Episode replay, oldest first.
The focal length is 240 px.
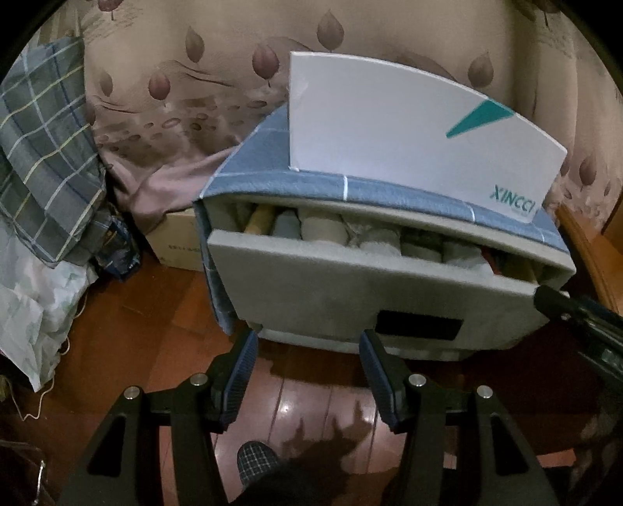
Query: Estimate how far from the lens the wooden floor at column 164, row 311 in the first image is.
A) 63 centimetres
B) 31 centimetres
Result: A)
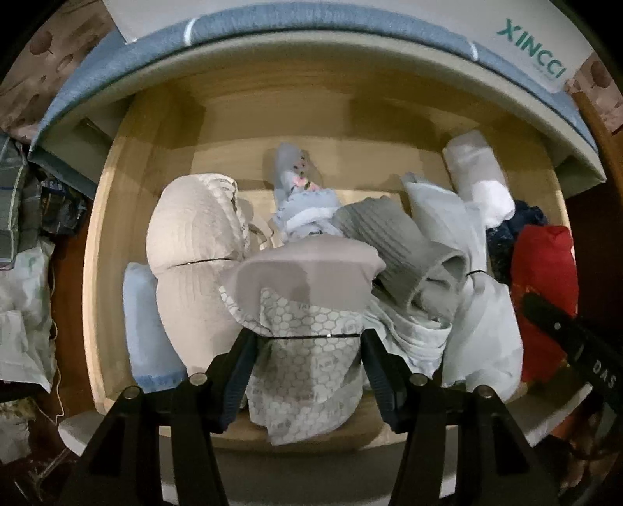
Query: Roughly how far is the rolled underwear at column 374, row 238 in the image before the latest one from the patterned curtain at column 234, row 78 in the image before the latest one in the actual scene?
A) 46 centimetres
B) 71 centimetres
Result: A)
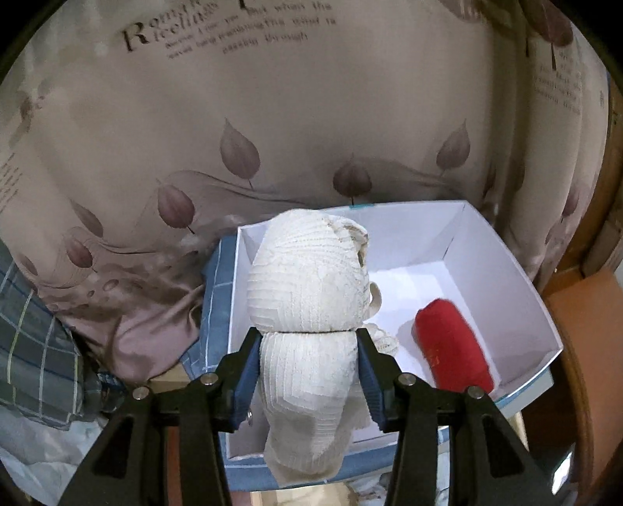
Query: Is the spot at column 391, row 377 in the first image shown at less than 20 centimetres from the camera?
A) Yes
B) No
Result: A)
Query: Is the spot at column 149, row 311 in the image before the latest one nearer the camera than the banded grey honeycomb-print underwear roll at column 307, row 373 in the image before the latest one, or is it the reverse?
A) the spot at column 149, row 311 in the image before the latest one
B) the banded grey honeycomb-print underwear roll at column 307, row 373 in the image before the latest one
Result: B)
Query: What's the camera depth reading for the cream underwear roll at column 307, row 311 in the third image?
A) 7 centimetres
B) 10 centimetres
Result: B)
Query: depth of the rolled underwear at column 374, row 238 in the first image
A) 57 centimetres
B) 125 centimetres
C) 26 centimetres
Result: C)
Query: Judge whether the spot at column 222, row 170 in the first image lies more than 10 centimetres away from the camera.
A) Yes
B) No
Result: A)
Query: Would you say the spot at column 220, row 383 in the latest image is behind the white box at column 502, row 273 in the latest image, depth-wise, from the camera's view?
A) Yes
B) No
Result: B)
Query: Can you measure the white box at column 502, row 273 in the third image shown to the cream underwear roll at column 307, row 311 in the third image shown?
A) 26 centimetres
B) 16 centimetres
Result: A)
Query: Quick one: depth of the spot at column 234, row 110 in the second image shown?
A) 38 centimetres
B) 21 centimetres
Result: B)
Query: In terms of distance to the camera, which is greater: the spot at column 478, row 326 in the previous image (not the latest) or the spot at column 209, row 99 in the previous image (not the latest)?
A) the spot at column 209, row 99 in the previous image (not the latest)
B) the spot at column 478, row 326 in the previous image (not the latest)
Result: A)
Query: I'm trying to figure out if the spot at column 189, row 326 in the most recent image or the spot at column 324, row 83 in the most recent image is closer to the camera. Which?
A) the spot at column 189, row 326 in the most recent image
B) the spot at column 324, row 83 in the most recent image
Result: B)
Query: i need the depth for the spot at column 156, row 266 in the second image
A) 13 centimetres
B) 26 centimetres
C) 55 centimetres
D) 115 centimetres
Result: A)
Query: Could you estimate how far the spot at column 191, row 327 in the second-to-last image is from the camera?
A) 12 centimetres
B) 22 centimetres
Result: A)
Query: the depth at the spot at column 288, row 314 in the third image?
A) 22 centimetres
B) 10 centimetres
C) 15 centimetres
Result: B)
